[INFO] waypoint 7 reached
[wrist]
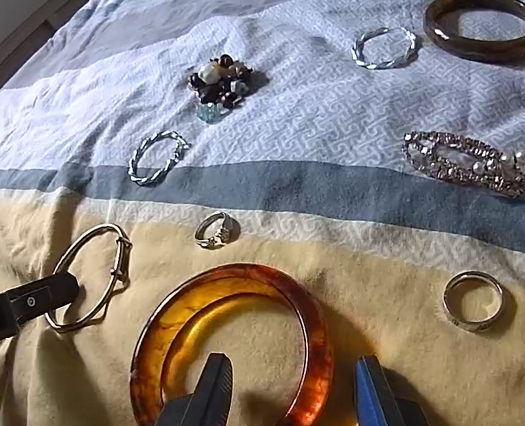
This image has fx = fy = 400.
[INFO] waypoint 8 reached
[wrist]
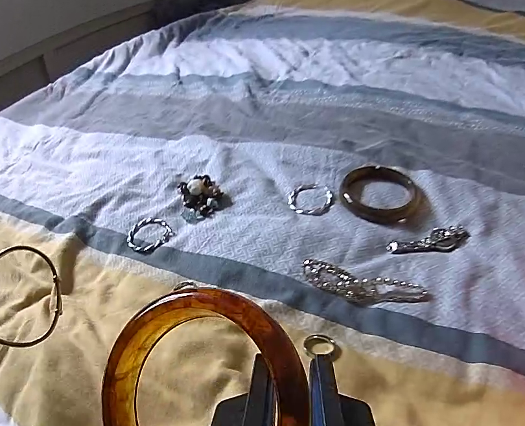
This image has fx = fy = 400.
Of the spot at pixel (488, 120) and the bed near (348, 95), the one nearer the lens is the spot at pixel (488, 120).
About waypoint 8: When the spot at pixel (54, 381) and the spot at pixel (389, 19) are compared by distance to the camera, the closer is the spot at pixel (54, 381).
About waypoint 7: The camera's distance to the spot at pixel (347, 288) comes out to 130 mm.
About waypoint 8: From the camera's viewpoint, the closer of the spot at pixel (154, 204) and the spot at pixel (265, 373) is the spot at pixel (265, 373).
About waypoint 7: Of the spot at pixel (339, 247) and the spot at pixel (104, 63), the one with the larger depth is the spot at pixel (104, 63).
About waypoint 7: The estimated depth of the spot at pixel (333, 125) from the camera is 180 mm.
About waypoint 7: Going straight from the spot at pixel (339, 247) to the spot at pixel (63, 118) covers 358 mm.
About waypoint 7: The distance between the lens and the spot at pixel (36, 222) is 263 mm.
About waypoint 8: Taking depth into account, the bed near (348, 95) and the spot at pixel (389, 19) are 734 mm apart.
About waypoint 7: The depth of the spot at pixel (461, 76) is 175 mm.
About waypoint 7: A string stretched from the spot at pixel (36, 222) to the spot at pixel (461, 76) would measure 289 mm.
